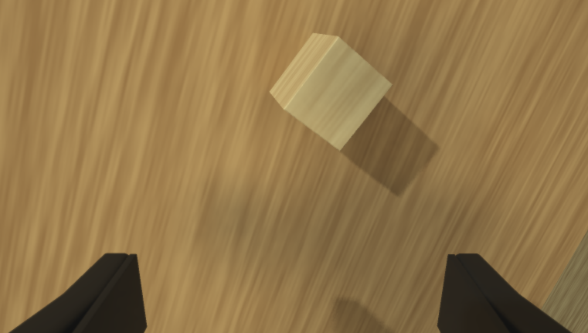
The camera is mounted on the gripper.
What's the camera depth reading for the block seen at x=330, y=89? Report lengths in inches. 5.7
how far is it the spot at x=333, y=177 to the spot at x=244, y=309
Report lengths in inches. 3.3
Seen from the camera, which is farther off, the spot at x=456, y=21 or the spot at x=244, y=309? spot at x=244, y=309
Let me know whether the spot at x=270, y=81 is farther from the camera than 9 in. no
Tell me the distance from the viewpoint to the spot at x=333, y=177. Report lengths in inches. 7.8
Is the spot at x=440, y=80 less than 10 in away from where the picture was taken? yes
